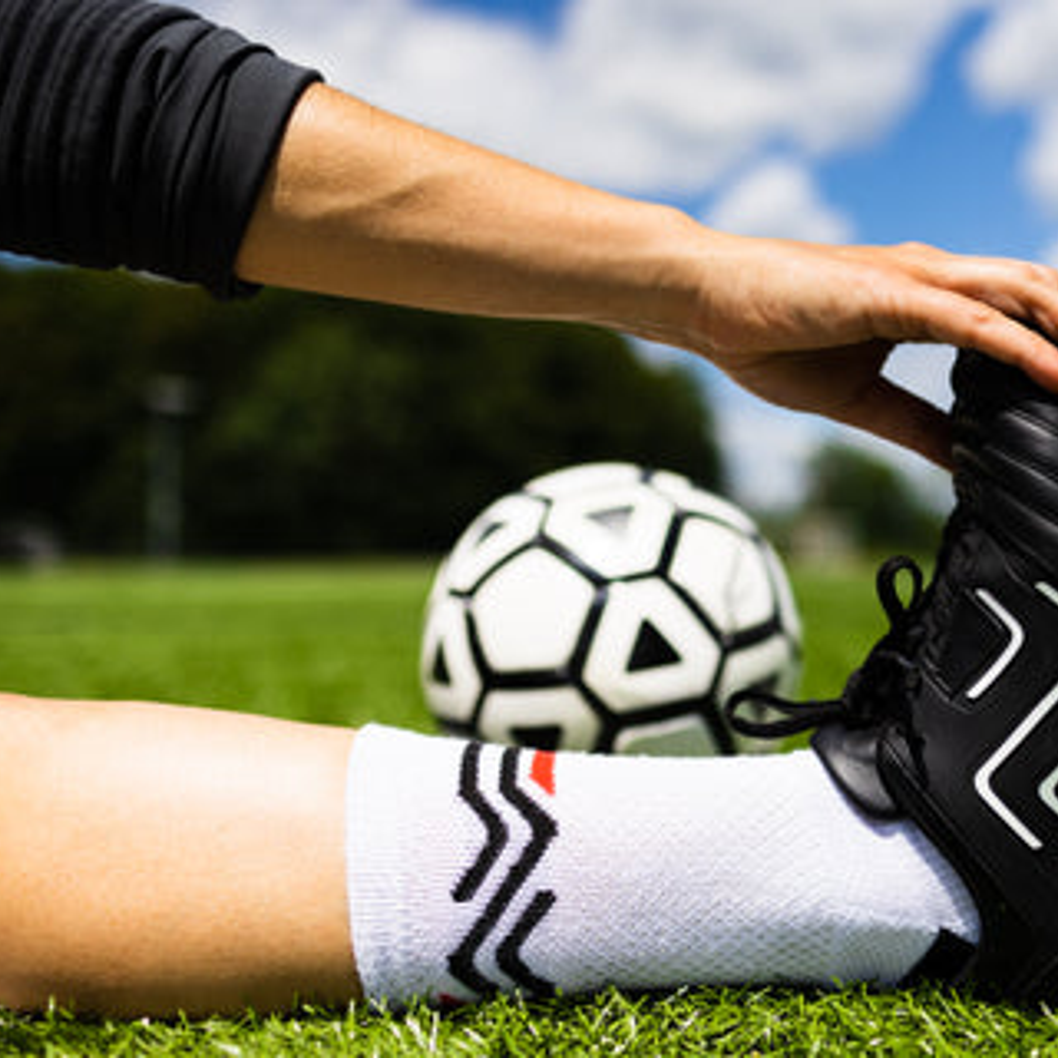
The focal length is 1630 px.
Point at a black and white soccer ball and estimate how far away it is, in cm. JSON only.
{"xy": [606, 616], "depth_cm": 101.2}
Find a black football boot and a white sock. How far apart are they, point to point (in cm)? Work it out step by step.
Black football boot: at (1026, 702), depth ≈ 66.1 cm
White sock: at (626, 874), depth ≈ 64.5 cm
Difference across the image ≈ 17.4 cm
Depth difference = 66.1 - 64.5 = 1.6 cm
Total distance = √(difference across the image² + depth difference²) = √(17.4² + 1.6²) = 17.5 cm
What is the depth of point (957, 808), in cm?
65.6
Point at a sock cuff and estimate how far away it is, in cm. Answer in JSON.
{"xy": [398, 861], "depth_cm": 64.0}
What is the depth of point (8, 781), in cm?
63.1
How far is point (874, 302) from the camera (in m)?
0.65
